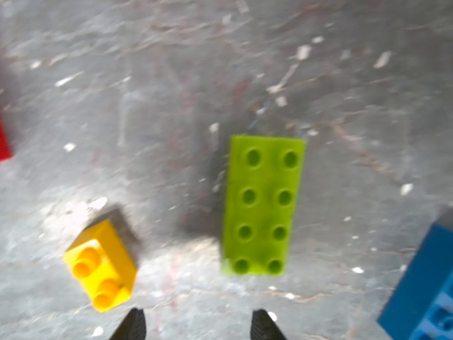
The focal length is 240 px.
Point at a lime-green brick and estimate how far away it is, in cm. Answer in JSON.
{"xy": [265, 160], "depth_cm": 10.4}
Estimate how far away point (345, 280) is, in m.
0.14
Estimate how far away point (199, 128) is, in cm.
11.2
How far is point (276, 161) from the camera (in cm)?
10.4
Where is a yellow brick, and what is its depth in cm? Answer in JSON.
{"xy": [97, 259], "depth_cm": 10.4}
